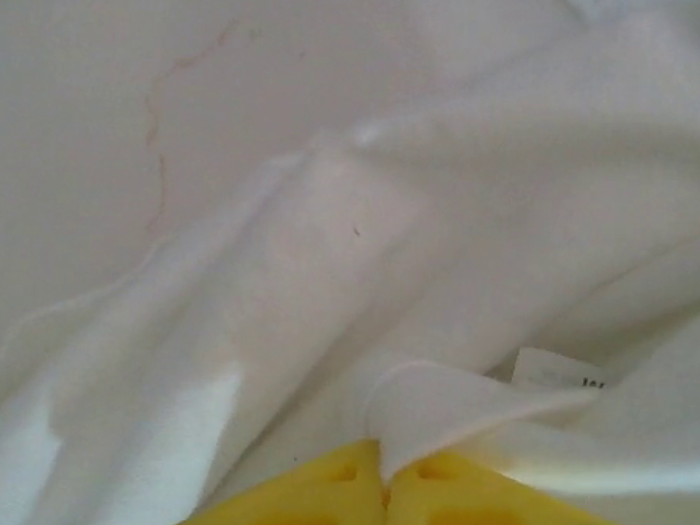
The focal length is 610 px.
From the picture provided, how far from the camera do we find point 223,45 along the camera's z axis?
27.4cm

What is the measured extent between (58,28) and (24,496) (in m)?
0.18

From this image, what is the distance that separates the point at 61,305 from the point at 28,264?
19 mm

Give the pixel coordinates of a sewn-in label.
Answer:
(562, 370)

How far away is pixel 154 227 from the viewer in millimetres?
228

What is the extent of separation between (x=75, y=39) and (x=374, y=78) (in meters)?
0.13

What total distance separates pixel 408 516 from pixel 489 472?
1.6 cm

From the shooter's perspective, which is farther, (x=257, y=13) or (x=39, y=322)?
(x=257, y=13)

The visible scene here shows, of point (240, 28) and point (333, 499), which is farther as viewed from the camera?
point (240, 28)

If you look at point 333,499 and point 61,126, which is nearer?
point 333,499

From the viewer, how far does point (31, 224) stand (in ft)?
0.69

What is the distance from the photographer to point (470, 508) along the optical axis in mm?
72

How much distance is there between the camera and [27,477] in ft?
0.50

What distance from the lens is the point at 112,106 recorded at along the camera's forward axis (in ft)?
0.79

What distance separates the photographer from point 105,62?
9.73 inches

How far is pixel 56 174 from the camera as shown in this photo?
22.2 cm

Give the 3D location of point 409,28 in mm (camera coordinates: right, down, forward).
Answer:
(33, -127, 328)

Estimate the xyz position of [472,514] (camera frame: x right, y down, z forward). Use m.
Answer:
(0.014, 0.030, 0.072)
